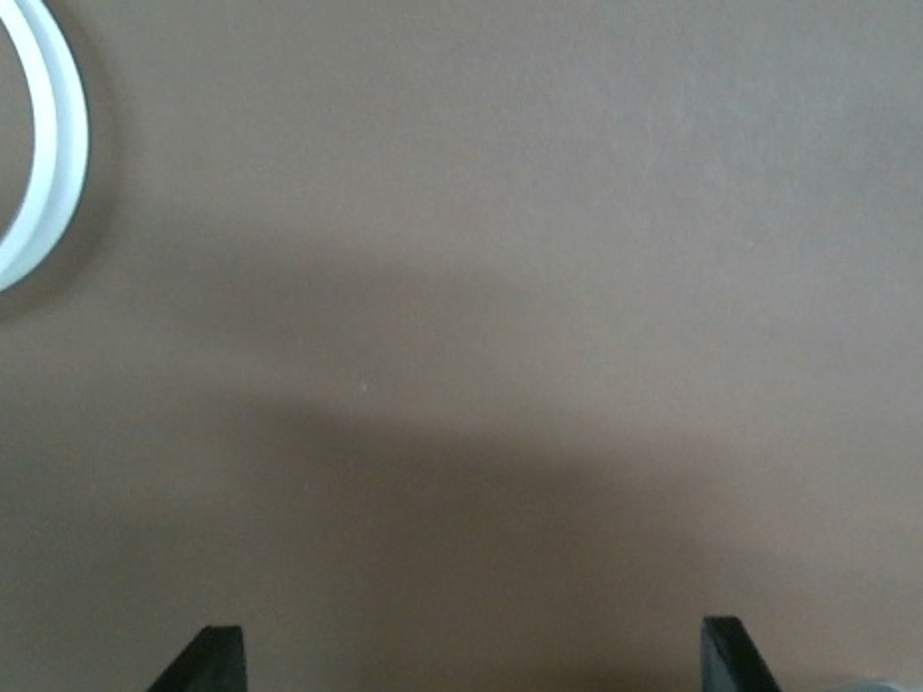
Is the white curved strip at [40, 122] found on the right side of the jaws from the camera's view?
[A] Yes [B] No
[B] No
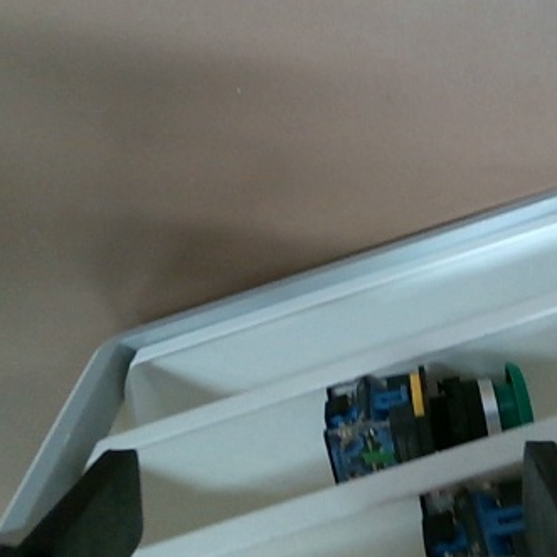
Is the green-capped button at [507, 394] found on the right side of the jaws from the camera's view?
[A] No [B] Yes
[B] Yes
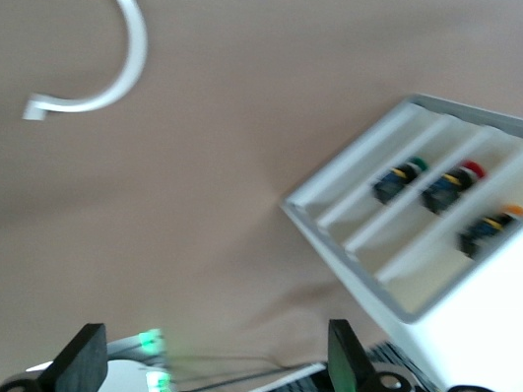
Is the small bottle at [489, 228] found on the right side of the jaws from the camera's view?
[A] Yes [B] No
[A] Yes
